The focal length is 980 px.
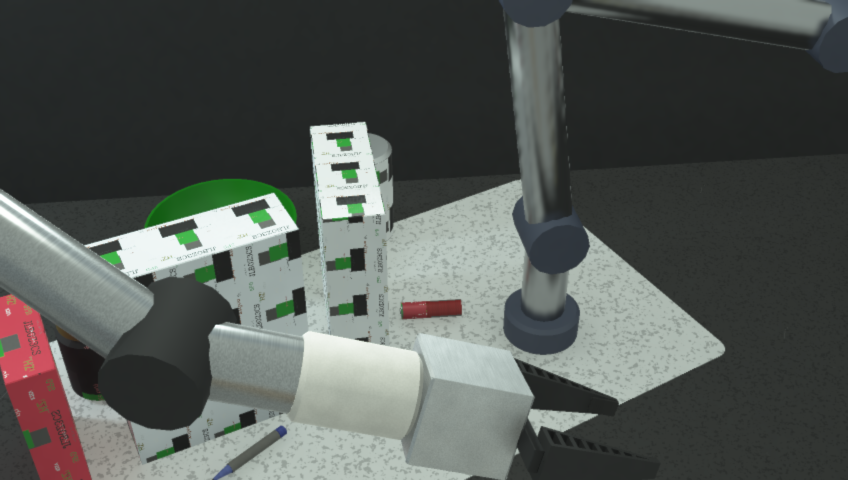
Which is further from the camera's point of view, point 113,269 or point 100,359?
point 100,359

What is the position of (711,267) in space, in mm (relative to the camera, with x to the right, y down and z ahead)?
(330, 32, 1124)

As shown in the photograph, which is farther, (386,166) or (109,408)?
(386,166)

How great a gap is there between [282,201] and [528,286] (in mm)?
323

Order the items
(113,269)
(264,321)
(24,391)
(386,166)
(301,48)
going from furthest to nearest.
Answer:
1. (301,48)
2. (386,166)
3. (264,321)
4. (24,391)
5. (113,269)

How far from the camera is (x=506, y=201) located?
1.225m

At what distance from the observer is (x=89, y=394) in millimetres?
948

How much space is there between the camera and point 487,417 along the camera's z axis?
1.805 feet

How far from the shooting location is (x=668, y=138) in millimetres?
1557

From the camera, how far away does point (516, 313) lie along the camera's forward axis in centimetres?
100.9

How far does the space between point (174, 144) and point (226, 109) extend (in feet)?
0.328

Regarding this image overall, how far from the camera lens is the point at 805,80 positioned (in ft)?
4.981

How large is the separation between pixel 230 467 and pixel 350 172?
28.9cm

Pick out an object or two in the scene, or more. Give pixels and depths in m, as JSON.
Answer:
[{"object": "box", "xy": [351, 233], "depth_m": 0.856}]

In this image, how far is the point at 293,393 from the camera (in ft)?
1.755

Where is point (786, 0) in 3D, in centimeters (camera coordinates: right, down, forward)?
(32.4, -21.4, 87.6)

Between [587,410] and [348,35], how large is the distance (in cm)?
88.1

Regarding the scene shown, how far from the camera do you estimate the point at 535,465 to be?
539 millimetres
